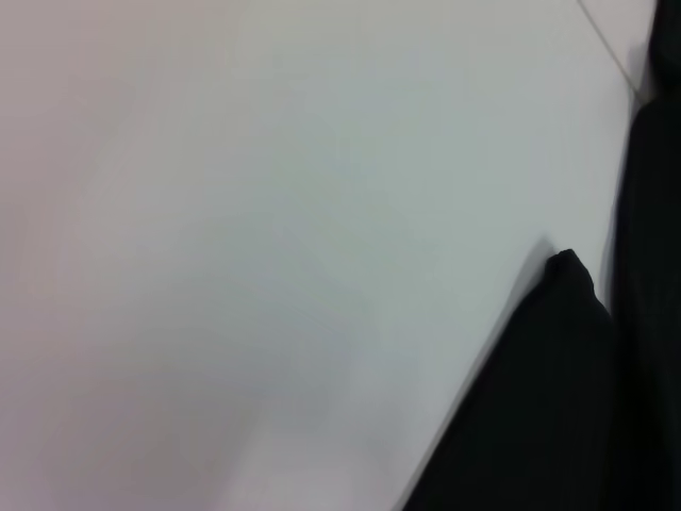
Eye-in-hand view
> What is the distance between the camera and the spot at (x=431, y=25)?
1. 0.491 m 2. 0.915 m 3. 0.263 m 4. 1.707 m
3. 0.263 m
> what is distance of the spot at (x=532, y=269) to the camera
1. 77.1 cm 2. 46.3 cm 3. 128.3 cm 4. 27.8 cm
4. 27.8 cm
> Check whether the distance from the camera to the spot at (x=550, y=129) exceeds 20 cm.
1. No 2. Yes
2. Yes
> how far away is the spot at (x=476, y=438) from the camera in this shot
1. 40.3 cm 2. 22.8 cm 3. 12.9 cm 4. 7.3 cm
2. 22.8 cm
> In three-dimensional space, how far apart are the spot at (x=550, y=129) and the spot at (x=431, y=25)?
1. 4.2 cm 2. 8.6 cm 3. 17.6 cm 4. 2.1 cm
2. 8.6 cm
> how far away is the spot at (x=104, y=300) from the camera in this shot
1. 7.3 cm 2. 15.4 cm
2. 15.4 cm
